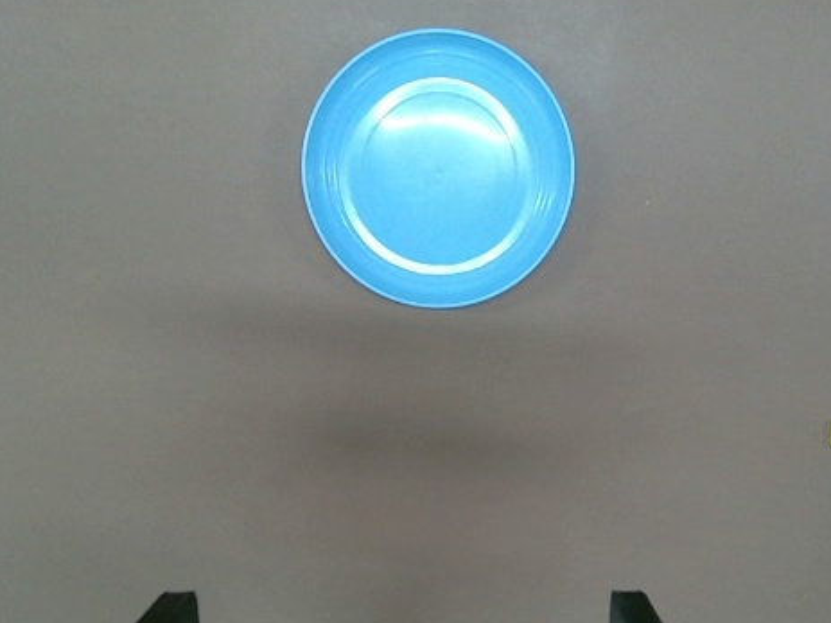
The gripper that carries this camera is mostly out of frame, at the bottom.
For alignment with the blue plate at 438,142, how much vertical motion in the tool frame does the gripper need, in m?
0.18 m up

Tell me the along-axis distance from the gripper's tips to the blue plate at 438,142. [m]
0.37 m

